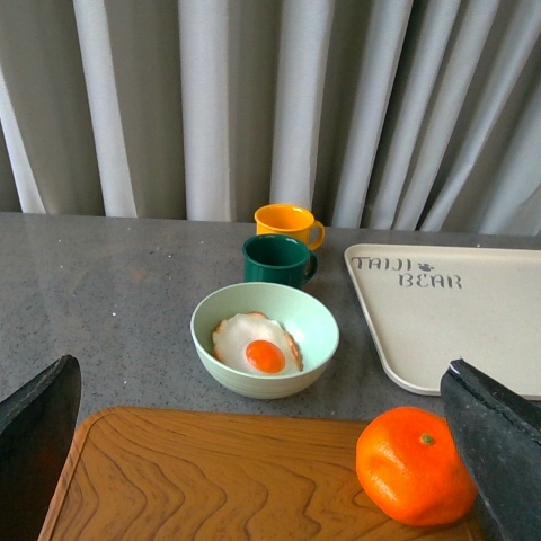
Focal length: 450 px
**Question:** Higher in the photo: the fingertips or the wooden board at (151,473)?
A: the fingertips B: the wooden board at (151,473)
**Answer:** A

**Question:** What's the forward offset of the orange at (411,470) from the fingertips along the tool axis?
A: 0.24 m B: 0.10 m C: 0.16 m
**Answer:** B

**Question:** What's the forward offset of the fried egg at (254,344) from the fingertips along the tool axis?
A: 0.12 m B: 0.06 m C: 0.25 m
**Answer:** C

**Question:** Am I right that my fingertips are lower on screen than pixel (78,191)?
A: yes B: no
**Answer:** A

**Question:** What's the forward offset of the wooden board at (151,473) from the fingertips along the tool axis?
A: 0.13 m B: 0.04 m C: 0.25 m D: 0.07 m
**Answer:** A

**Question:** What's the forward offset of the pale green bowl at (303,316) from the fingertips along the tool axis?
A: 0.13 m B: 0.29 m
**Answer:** B

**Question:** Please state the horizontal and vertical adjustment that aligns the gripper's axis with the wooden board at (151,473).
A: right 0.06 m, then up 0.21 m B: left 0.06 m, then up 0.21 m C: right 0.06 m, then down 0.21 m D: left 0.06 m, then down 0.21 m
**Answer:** D

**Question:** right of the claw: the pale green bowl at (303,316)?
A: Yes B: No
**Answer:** A

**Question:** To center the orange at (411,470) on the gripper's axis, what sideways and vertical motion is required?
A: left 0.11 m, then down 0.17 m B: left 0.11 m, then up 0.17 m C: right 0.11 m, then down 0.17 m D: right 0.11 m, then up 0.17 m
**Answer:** C

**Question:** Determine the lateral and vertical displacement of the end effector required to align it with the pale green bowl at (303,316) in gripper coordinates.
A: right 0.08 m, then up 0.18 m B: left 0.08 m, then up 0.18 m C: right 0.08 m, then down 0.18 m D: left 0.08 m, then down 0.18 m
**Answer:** C

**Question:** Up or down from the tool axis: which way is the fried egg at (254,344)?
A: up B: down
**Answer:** B

